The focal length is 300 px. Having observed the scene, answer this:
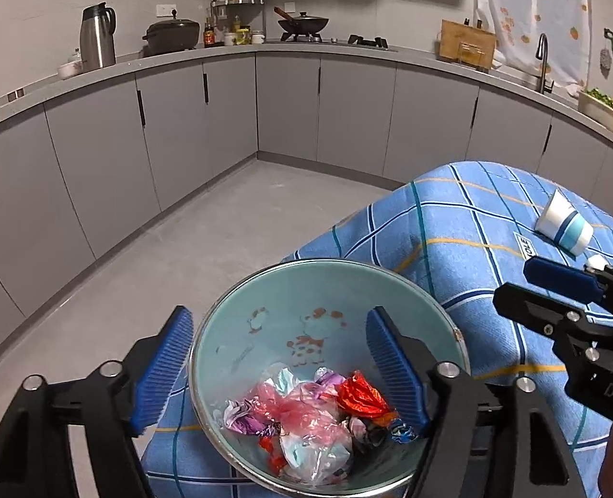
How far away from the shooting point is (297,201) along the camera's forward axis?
1528 mm

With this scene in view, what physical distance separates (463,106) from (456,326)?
54.15 inches

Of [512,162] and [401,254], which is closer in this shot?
[401,254]

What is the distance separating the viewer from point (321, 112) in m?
1.525

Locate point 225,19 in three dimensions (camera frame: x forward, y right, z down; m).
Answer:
(1.623, -0.551, -1.673)

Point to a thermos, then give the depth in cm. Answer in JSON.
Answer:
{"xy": [98, 36], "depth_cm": 62.5}

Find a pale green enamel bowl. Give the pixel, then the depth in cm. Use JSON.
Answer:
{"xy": [326, 299], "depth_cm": 32.2}

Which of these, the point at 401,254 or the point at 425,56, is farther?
the point at 425,56

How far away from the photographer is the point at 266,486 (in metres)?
0.136

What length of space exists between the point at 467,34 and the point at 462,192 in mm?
1638

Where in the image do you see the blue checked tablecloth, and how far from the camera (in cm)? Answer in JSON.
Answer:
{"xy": [460, 228], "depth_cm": 31.9}

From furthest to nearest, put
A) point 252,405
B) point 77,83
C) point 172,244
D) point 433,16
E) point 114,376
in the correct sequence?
point 433,16
point 172,244
point 77,83
point 252,405
point 114,376

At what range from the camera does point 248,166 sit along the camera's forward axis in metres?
1.815

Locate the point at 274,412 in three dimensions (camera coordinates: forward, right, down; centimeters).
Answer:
(26.5, -2.8, 16.6)

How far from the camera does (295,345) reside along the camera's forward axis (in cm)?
36.1

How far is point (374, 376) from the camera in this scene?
341 millimetres

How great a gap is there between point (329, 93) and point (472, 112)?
30.14 inches

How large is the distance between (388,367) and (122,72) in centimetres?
116.1

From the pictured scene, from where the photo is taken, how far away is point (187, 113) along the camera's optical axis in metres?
1.172

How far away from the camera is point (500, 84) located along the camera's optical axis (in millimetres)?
1017
